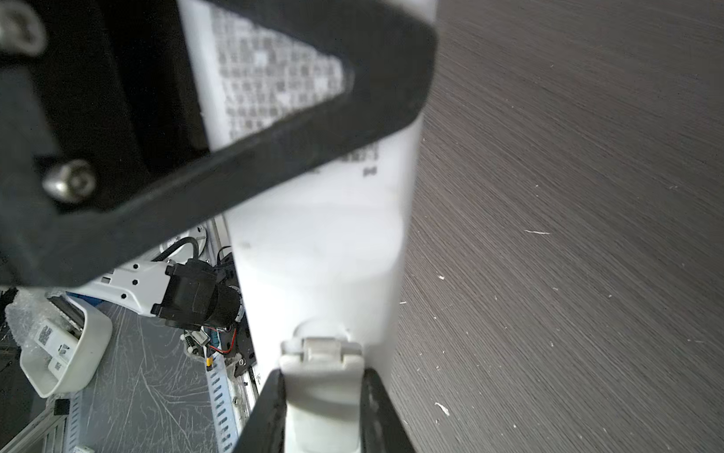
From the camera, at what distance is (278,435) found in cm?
6.7

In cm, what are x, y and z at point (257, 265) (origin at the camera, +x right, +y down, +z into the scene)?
(-2.8, 1.0, 7.5)

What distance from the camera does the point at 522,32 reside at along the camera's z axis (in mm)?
483

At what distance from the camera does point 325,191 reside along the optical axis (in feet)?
0.217

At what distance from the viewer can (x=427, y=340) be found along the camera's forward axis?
37.4 centimetres

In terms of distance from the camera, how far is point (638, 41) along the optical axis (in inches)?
16.24

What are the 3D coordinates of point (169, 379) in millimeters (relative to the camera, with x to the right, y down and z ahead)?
(-343, 253, 494)

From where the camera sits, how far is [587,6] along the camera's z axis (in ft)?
1.503

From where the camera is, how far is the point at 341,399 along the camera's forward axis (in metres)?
0.093

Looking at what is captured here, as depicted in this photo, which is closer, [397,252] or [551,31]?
[397,252]

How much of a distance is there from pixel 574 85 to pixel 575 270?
9.20 inches

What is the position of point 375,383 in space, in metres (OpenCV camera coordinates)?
(0.003, 0.041, 0.086)

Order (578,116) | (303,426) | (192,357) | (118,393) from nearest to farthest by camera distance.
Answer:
(303,426) < (578,116) < (192,357) < (118,393)

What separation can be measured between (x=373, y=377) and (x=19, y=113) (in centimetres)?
9.3

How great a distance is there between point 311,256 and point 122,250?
40mm

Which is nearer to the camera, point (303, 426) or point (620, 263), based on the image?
point (303, 426)

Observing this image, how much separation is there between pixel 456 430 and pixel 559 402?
100 millimetres

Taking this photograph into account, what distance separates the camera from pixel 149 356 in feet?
1.746

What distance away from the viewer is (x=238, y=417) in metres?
0.419

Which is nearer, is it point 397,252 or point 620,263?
point 397,252

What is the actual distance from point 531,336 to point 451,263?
0.106 m

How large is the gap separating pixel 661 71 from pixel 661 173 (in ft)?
0.418

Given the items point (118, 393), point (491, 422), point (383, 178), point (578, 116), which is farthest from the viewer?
point (118, 393)
